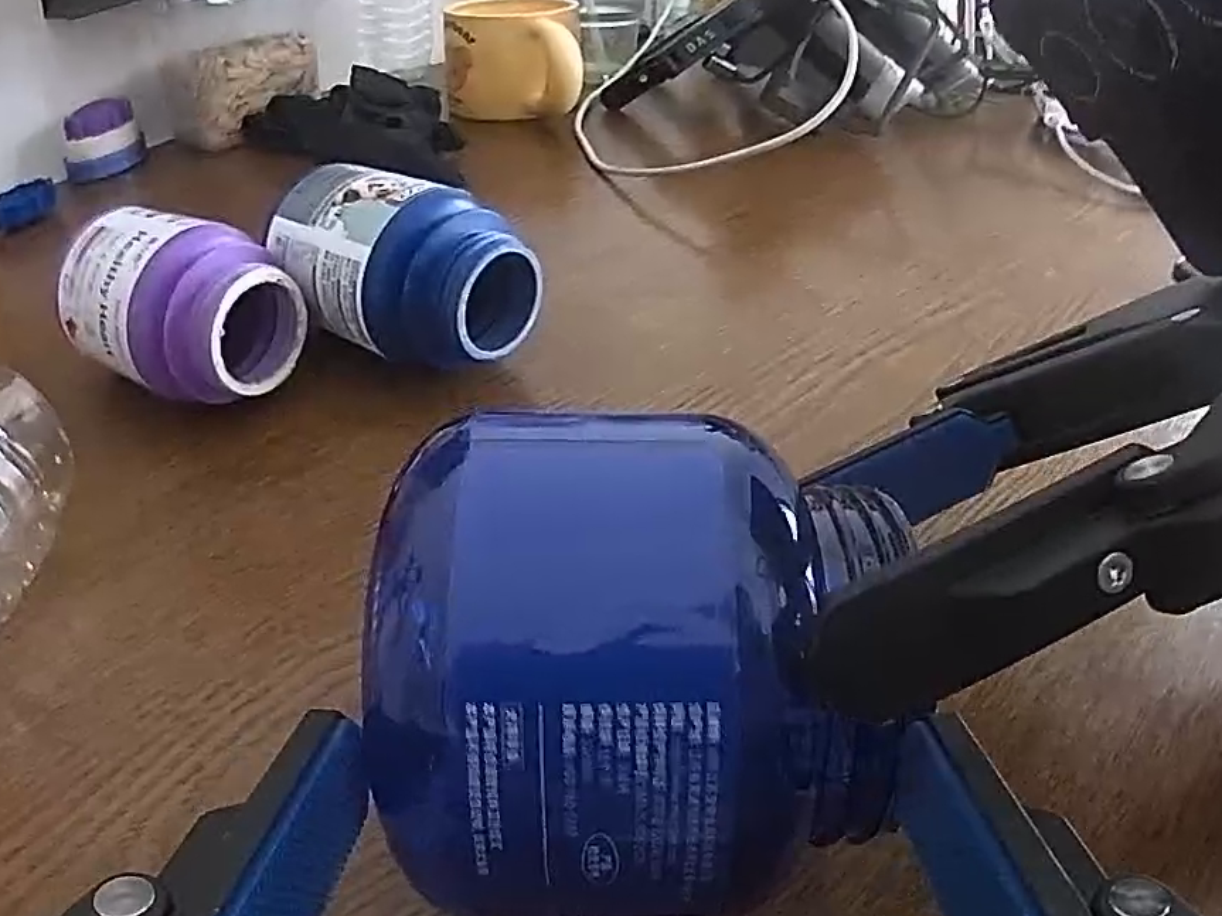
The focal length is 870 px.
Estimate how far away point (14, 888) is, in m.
0.143
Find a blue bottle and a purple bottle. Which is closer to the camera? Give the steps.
Blue bottle: pixel (592, 726), depth ≈ 10.5 cm
Purple bottle: pixel (183, 305), depth ≈ 23.9 cm
Depths: 10.5 < 23.9
Closer: blue bottle
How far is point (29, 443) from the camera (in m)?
0.202
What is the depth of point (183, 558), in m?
0.225
